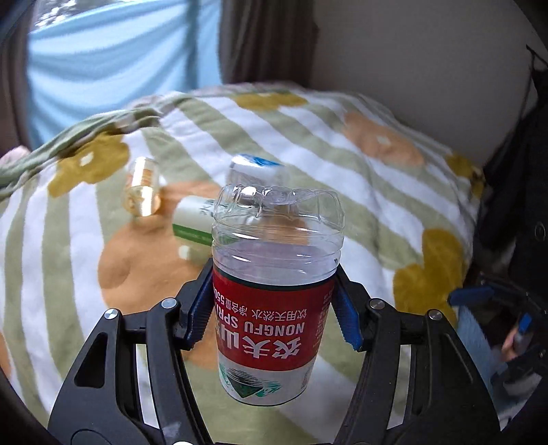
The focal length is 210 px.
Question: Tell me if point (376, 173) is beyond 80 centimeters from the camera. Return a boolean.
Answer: false

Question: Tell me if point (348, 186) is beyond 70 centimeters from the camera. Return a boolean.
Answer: false

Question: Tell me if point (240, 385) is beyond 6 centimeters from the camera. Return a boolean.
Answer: true

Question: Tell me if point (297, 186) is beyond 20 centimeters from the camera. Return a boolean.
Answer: true

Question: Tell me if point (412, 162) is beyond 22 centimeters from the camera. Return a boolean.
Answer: true

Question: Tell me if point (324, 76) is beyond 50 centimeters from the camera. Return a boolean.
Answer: true

